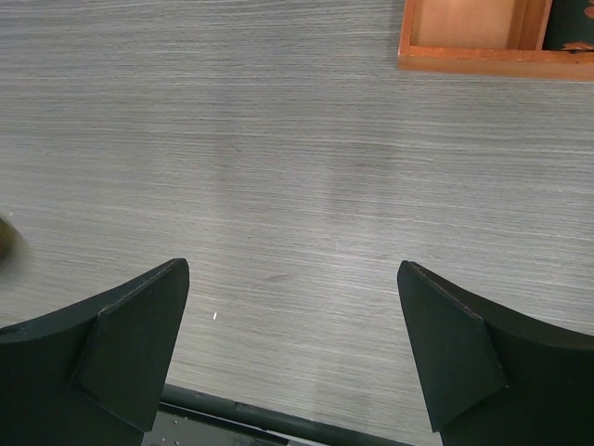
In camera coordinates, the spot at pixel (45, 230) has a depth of 16.7 inches.
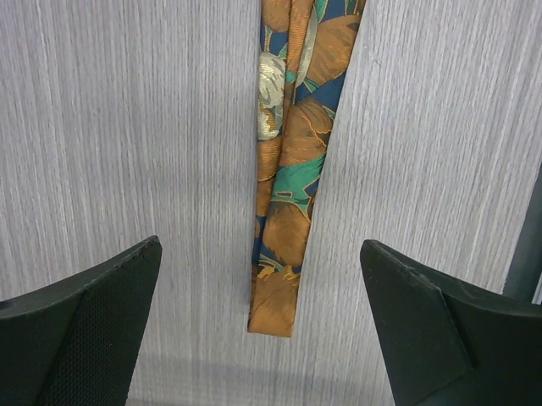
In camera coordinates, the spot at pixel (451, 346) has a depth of 3.2 inches.
